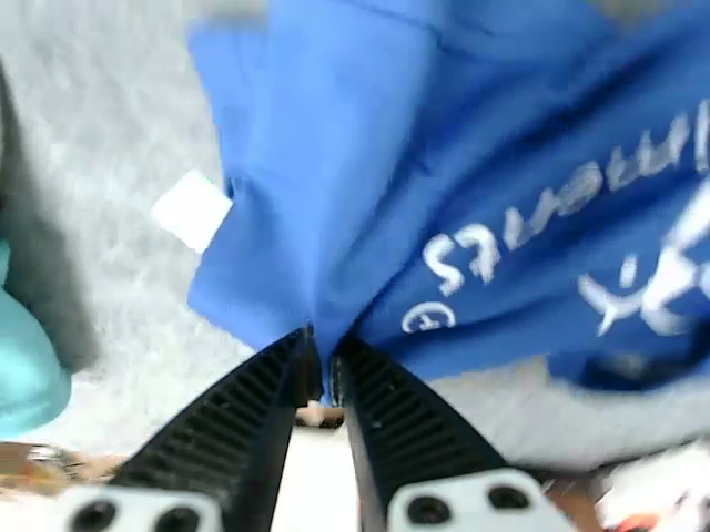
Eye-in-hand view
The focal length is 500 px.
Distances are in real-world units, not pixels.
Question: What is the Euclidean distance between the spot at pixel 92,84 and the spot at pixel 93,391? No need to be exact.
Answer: 16cm

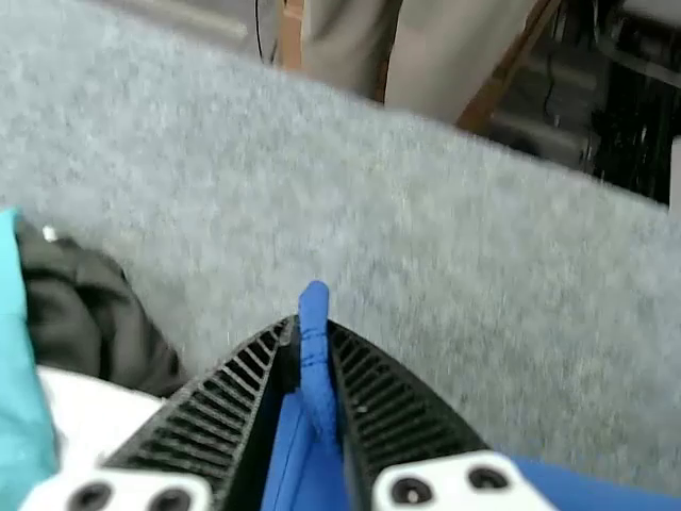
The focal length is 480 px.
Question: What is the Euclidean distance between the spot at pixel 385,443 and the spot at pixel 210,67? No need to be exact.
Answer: 25cm

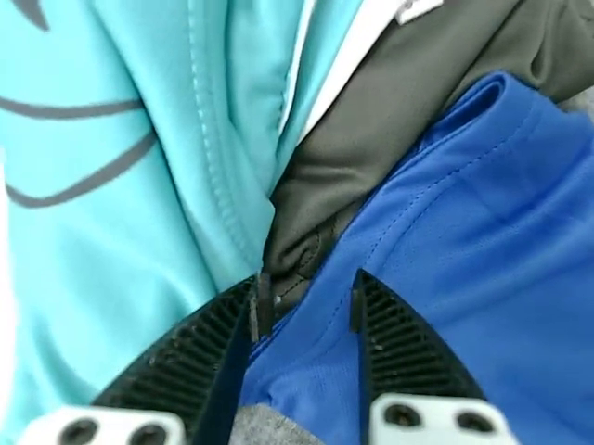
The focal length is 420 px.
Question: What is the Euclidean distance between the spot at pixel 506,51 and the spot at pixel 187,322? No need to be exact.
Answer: 12cm

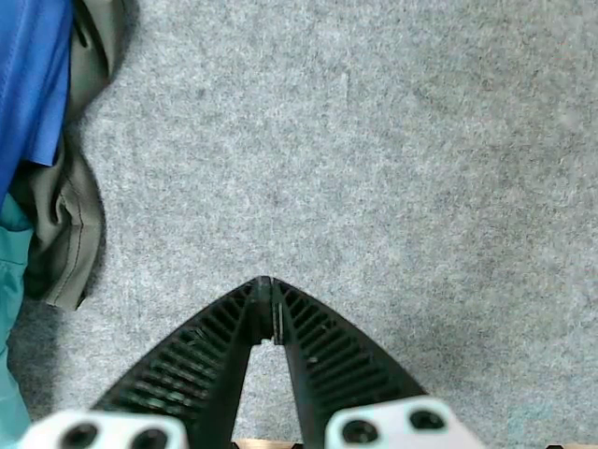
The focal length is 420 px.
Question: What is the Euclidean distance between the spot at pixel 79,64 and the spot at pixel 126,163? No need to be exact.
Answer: 6cm

